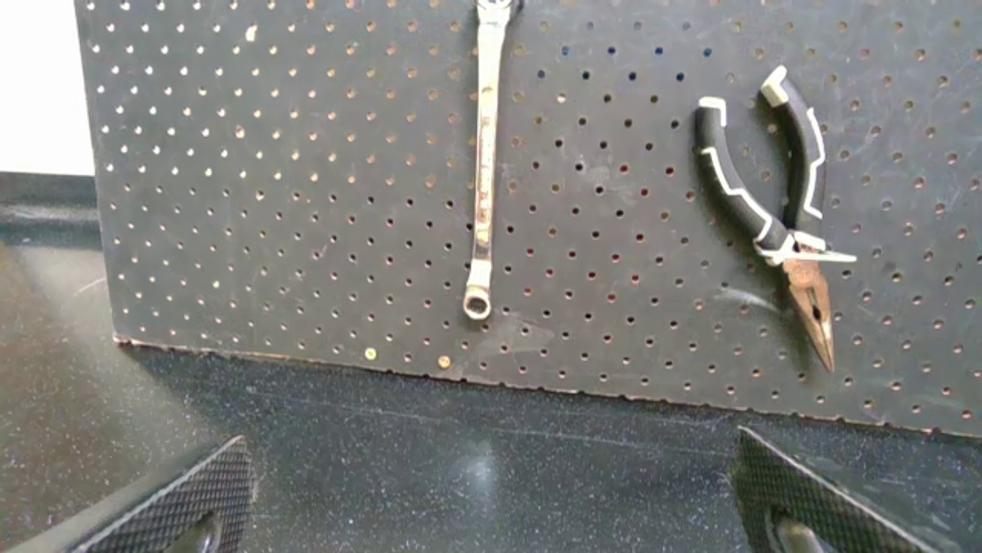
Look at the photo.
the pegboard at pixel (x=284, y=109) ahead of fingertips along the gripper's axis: 0.251 meters
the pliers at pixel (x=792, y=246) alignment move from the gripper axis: 0.164 meters to the right / 0.034 meters down
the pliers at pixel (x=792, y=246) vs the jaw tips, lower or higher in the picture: higher
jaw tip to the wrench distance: 0.252 meters
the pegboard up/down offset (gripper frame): 0.029 meters up
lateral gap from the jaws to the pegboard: 0.141 meters to the left
